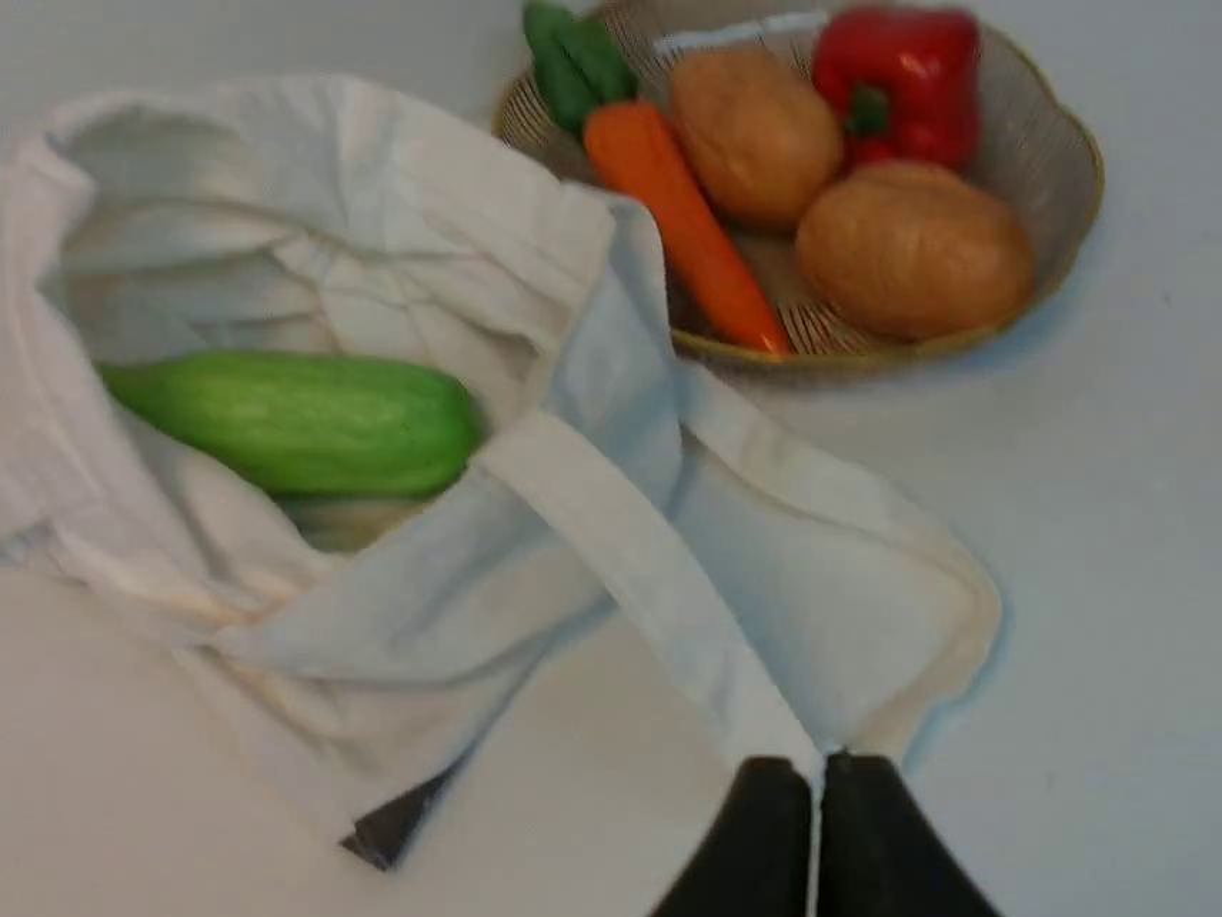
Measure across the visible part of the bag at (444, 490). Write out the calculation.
Actual span ≈ 20.9 cm
Edges: (272, 779), (620, 198)
Span in the image = √((620 − 272)² + (779 − 198)²) = 677 px
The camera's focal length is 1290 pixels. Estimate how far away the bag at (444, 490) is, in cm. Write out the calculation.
Distance from the camera = focal length × actual span / span in the image = 1290 × 20.9 / 677 = 39.8 cm
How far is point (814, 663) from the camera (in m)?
0.42
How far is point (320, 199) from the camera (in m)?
0.42
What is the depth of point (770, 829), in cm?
9.8
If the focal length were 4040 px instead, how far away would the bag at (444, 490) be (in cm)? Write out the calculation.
Distance from the camera = focal length × actual span / span in the image = 4040 × 20.9 / 677 = 124.7 cm
